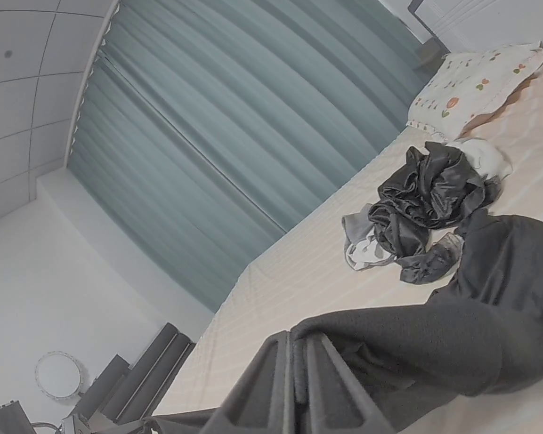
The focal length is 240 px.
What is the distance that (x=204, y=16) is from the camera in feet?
4.779

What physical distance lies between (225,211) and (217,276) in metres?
0.856

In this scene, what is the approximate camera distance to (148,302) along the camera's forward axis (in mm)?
2583

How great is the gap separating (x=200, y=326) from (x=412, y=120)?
2952 millimetres

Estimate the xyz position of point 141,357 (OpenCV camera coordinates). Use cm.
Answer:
(-135.7, 144.4, 216.7)

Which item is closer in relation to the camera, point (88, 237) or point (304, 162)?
point (304, 162)

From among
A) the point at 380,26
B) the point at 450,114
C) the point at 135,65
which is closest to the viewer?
the point at 450,114

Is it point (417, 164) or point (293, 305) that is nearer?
point (417, 164)

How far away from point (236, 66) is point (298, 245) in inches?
52.38

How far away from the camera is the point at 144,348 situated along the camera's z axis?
234.7 centimetres

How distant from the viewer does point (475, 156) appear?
0.386 meters

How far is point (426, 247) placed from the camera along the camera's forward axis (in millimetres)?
448

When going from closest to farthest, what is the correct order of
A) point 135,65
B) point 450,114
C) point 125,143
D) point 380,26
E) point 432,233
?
point 432,233
point 450,114
point 380,26
point 135,65
point 125,143

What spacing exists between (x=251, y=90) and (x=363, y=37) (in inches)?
33.38

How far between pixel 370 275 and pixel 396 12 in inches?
61.04

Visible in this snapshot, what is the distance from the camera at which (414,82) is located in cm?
128.7

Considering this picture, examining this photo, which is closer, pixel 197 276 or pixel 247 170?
pixel 247 170

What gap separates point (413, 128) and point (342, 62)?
0.713 meters

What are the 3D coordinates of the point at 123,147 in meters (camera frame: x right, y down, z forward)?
(-1.515, -0.695, 2.229)

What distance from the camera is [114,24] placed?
65.32 inches

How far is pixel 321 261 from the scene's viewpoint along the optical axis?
863mm

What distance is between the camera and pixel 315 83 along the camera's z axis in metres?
1.484

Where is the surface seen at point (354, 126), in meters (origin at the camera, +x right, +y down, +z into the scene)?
(0.563, -0.615, 1.535)
